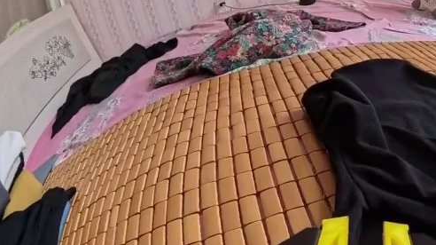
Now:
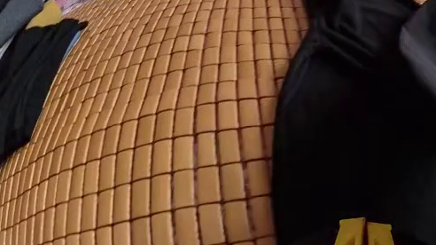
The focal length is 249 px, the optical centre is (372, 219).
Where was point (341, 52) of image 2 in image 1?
[382, 205]
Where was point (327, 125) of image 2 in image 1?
out of view
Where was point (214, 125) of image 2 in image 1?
out of view
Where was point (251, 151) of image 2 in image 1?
out of view
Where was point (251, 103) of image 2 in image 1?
out of view
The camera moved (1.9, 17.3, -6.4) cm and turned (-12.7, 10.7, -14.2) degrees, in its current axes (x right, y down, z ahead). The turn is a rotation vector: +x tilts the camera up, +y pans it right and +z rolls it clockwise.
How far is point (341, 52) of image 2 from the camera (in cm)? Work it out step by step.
Same point in image 1: (382, 205)
Lens distortion: too large to triangulate
Depth ≈ 32.5 cm
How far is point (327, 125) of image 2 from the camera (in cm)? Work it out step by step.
Same point in image 1: out of view, so can't triangulate
Depth ≈ 27.9 cm
